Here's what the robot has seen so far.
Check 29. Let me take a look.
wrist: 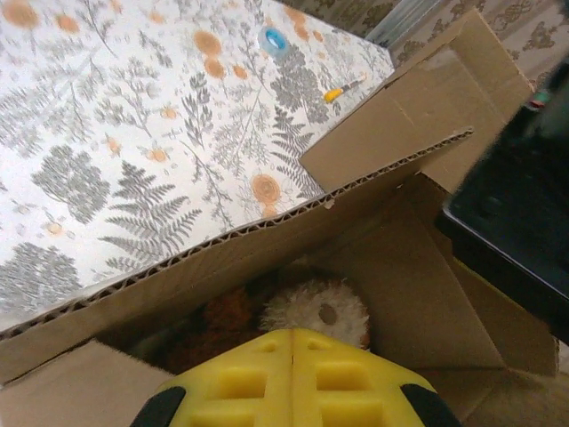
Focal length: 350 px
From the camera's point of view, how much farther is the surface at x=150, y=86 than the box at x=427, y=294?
roughly 15.3 cm
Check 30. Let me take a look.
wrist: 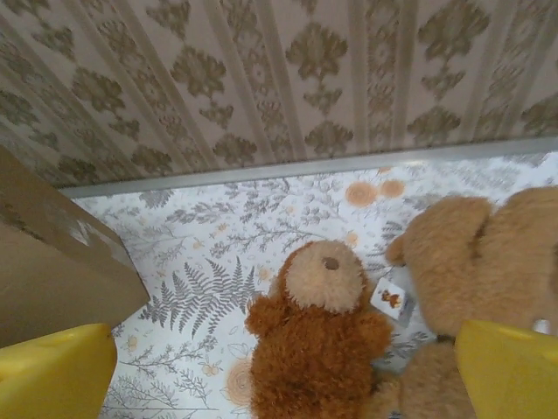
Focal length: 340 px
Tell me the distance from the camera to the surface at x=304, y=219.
roughly 45.6 cm
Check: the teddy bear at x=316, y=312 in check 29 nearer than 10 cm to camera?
nope
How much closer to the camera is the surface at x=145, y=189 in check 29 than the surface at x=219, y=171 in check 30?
20.7 cm
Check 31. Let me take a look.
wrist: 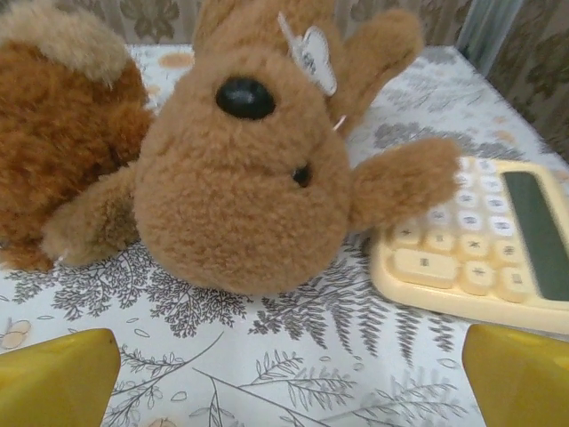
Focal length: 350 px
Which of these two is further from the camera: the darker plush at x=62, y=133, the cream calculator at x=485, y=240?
the cream calculator
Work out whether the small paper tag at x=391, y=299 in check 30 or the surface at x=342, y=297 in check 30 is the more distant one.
the small paper tag at x=391, y=299 in check 30
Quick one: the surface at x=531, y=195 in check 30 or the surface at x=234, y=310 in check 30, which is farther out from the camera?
the surface at x=234, y=310 in check 30
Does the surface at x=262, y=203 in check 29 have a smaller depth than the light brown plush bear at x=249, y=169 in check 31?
nope
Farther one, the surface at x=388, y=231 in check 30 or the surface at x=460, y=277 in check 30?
the surface at x=388, y=231 in check 30
